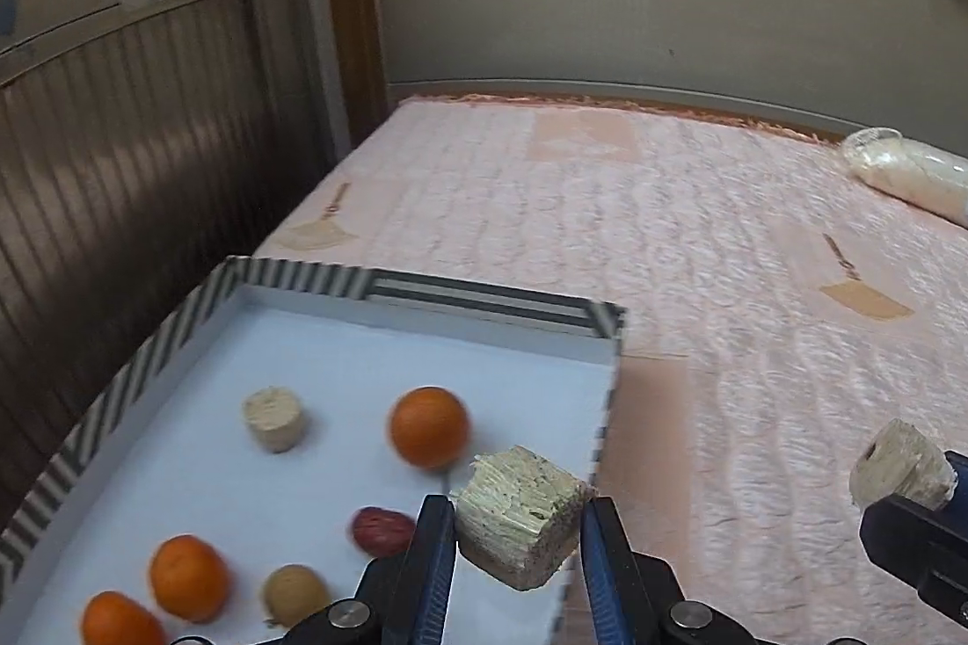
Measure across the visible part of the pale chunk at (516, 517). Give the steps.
Real size: about 2.9 cm
Opposite edges: (485, 572), (550, 460)
Size in the image = sqrt((550 - 485)^2 + (572 - 460)^2) = 129 px
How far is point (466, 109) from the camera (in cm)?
55.0
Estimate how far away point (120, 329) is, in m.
0.372
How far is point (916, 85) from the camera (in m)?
0.545
